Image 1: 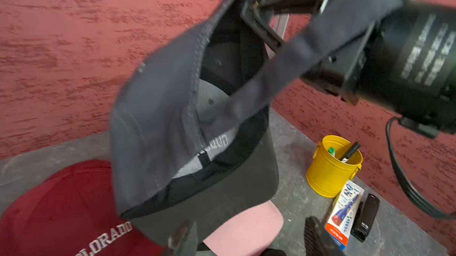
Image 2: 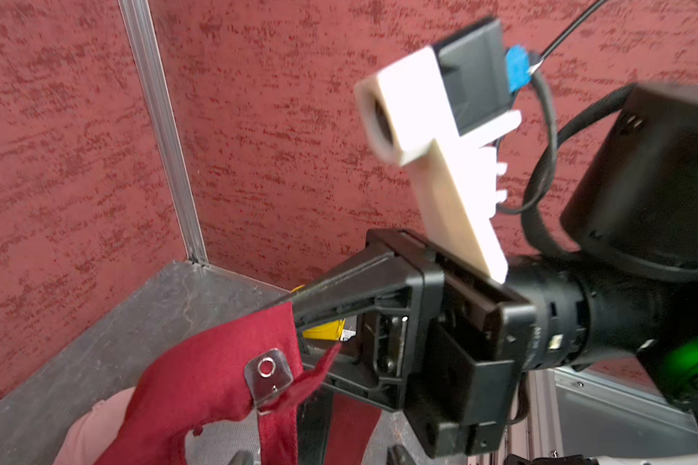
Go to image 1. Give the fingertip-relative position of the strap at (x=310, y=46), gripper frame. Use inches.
right: 1.1 inches / up: 2.7 inches / forward: 1.5 inches
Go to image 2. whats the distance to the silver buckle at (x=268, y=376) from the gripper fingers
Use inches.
1.5 inches
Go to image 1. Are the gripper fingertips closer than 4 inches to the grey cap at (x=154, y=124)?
no
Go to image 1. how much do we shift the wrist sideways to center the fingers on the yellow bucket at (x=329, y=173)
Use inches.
right: 7.3 inches
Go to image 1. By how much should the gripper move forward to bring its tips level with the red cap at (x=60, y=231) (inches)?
4.3 inches
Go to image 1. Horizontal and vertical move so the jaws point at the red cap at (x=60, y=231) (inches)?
left: 9.5 inches / down: 6.3 inches
